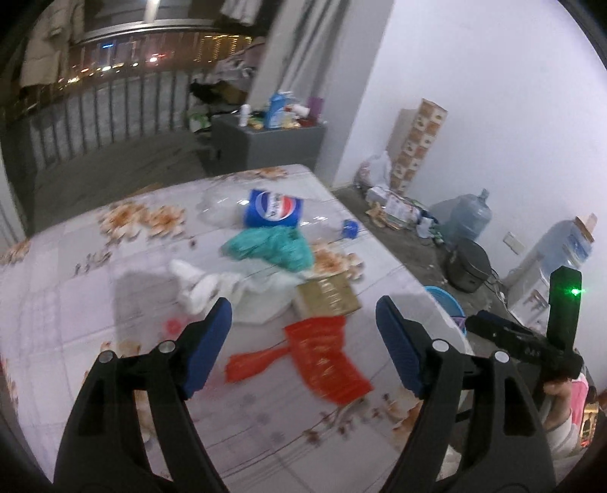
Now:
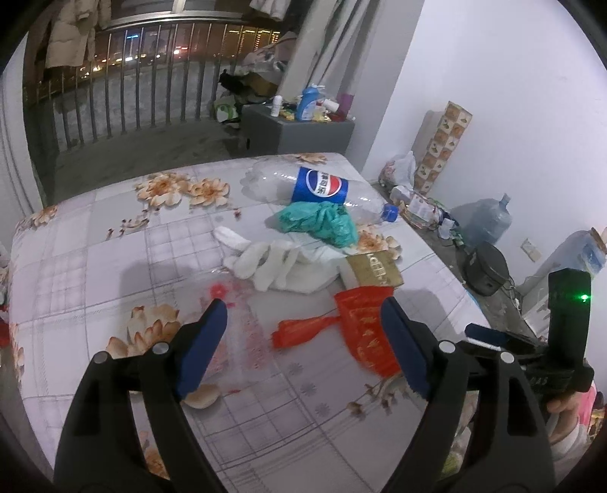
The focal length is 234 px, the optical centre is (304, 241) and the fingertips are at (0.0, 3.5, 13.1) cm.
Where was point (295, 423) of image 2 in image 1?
[252, 449]
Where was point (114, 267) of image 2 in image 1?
[83, 304]
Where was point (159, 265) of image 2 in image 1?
[122, 300]
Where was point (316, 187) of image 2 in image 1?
[267, 211]
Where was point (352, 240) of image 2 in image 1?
[306, 264]
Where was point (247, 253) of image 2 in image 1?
[198, 287]
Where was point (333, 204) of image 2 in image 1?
[285, 228]
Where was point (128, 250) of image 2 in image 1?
[94, 286]
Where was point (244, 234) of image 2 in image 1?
[198, 265]
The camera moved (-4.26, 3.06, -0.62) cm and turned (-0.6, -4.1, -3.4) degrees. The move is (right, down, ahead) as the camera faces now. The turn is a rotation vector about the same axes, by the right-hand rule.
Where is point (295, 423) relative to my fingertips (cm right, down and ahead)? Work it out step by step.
Match in image 1: (252, 449)
Lens distortion: too large to triangulate
Estimated depth: about 16.2 cm
Right of the camera: about -0.9 cm
Down from the camera: about 16.3 cm
From the fingertips = (right, down, depth) - fingertips = (-0.9, 16.3, 16.2) - (0.0, 3.5, 13.1) = (-0.9, 12.8, 3.1) cm
If I closed now, would that point be between the fingertips? no
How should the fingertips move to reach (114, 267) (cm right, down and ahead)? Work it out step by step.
Match in image 1: (83, 304)
Lens distortion: too large to triangulate
Estimated depth: about 21.8 cm
Right of the camera: about -23.9 cm
Down from the camera: about 3.3 cm
From the fingertips = (right, down, depth) - fingertips = (-23.9, 3.3, 21.8) - (0.0, 3.5, 13.1) = (-23.9, -0.2, 8.7) cm
If I closed now, would that point be between the fingertips? no
